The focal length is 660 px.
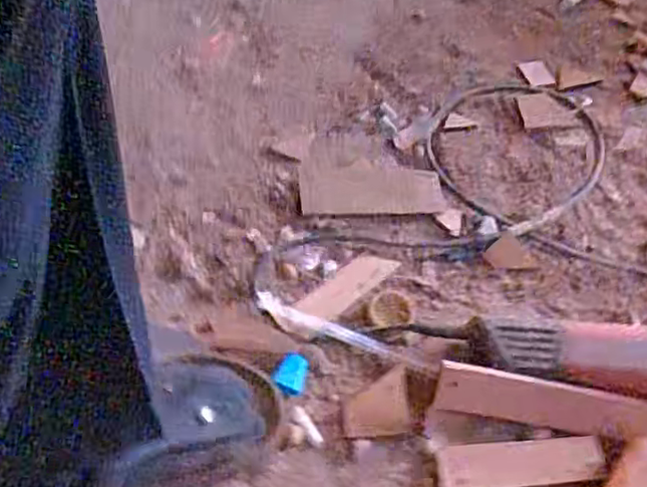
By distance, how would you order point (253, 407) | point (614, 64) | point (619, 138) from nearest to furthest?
point (253, 407) < point (619, 138) < point (614, 64)

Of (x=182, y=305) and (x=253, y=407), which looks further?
(x=182, y=305)

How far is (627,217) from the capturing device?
700 millimetres

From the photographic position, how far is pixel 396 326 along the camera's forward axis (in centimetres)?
58.9

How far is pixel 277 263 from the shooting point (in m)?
0.631

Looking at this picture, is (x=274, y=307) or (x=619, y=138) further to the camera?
(x=619, y=138)

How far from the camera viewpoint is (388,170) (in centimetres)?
72.0

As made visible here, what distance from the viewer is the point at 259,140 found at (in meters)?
0.716

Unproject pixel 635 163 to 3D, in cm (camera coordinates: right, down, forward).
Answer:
(35.3, -9.1, 74.3)

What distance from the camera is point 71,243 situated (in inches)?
14.78

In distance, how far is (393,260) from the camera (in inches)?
25.20

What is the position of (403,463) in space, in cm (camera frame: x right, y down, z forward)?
(6.5, 17.7, 53.3)

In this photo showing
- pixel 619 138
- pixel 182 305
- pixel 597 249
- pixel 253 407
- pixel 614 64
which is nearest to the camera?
pixel 253 407

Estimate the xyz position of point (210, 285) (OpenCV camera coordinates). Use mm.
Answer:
(-105, 39, 617)

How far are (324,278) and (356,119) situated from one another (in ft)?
0.700

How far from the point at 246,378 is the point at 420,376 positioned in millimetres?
147

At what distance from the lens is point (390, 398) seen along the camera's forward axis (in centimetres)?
55.4

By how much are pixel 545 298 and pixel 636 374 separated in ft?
0.377

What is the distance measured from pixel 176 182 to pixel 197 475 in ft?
0.989

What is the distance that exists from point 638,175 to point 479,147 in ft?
0.587

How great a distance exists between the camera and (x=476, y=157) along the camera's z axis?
73.4 centimetres

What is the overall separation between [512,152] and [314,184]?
0.234 meters

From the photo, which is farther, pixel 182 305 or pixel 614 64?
pixel 614 64
